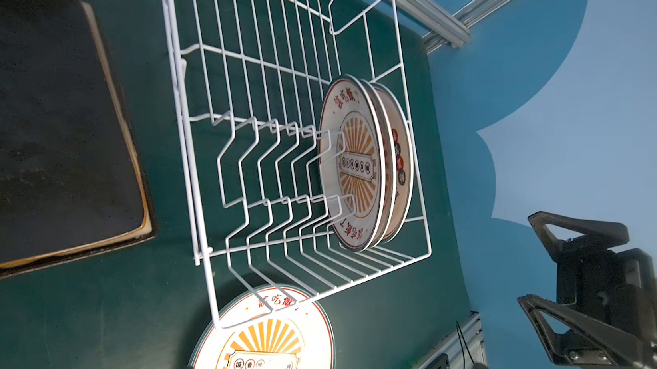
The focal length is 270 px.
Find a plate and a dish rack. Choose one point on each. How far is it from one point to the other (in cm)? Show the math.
Plate: at (352, 173), depth ≈ 35.1 cm
Dish rack: at (272, 24), depth ≈ 38.1 cm
Gap in the image plane ≈ 23.1 cm
Depth gap = 38.1 - 35.1 = 3.0 cm
Total distance = sqrt(gap in the image plane^2 + depth gap^2) = sqrt(23.1^2 + 3.0^2) = 23.3 cm
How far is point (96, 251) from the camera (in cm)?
22.6
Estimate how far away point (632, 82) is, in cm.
50.2
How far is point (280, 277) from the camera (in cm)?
36.3
